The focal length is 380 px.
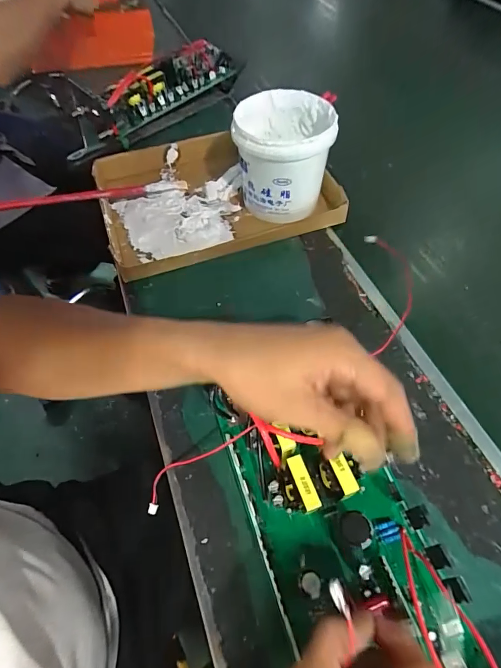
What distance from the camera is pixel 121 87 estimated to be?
0.627m

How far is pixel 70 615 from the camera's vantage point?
0.324 m

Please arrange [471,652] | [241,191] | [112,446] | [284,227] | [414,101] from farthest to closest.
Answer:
[112,446] → [414,101] → [241,191] → [284,227] → [471,652]

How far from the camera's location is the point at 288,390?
21.6 cm

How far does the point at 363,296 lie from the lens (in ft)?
1.513

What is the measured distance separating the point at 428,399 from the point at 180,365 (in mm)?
259

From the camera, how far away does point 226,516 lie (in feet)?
1.151

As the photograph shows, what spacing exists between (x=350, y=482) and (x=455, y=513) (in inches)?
3.99

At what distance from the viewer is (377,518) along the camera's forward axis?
308 millimetres

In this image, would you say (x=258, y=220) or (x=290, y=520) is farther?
(x=258, y=220)

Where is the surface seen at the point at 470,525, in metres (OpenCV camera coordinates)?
(0.181, 0.158, 0.310)

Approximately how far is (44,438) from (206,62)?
1.058 metres

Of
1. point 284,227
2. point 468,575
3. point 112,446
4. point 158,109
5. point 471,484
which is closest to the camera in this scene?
point 468,575

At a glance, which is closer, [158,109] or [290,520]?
[290,520]

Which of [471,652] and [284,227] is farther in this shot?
[284,227]

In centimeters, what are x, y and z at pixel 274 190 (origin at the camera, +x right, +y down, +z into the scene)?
(2.9, -18.0, 47.1)

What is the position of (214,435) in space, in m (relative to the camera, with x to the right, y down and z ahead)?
(-0.034, 0.099, 0.363)

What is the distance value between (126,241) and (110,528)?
1.304 feet

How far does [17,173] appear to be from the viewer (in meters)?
0.810

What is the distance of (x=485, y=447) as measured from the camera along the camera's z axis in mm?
344

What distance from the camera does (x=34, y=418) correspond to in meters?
1.134

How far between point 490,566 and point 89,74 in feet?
3.621

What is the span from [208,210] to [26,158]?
0.663 meters
